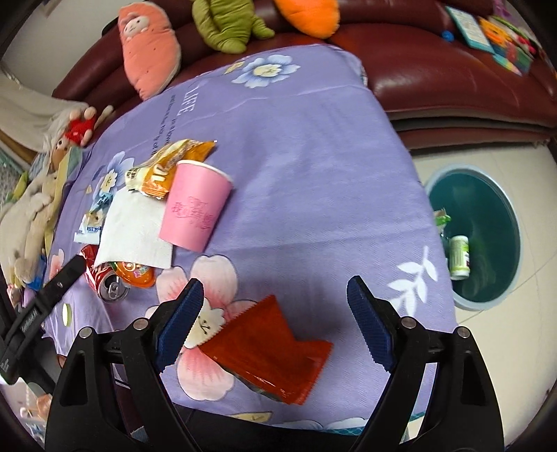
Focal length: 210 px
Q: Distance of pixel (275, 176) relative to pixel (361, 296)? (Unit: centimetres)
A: 18.3 centimetres
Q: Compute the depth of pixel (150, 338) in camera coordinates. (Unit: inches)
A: 2.5 inches
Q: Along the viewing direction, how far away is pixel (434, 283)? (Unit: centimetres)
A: 16.0 centimetres
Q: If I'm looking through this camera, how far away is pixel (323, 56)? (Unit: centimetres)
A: 33.7 centimetres
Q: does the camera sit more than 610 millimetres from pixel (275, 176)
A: no
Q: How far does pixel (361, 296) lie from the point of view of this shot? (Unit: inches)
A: 3.6 inches
